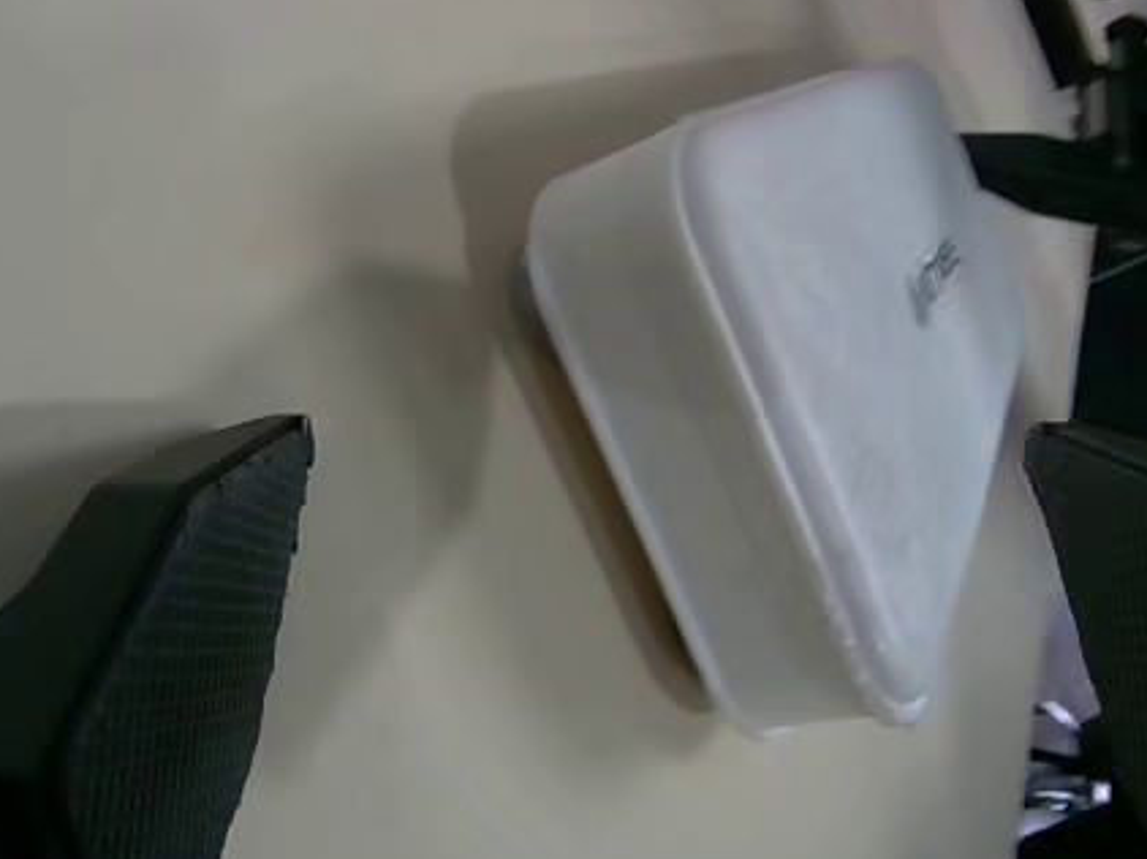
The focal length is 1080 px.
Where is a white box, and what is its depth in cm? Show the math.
Pixel: (773, 286)
Opposite edges: (700, 116), (939, 652)
Size in the image = √((939 - 700)² + (652 - 116)²) = 587 px
True size ≈ 7.8 cm
Distance = focal length · true size / size in the image = 1080 · 7.8 / 587 = 14.4 cm
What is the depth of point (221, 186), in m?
0.111
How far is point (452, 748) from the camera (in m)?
0.117
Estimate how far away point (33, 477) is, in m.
0.089
